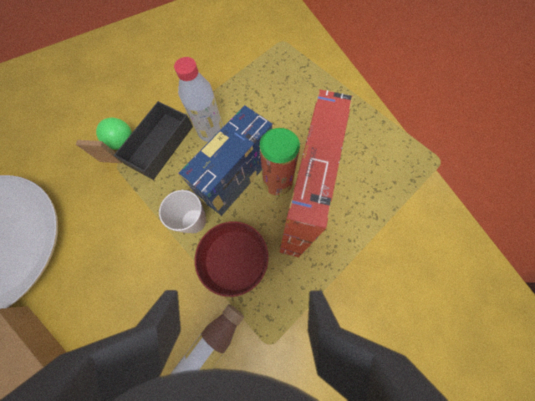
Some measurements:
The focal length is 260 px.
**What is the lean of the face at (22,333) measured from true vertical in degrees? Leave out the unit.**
1

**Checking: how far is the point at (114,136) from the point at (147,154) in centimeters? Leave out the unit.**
6

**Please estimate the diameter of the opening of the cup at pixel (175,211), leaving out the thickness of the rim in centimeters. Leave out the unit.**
6

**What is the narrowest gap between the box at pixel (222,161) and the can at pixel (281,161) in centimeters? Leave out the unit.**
1

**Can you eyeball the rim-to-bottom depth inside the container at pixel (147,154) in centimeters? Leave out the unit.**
3

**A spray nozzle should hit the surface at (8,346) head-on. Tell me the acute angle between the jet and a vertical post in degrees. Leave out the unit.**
0

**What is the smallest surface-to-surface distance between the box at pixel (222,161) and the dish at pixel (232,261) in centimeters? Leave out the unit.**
2

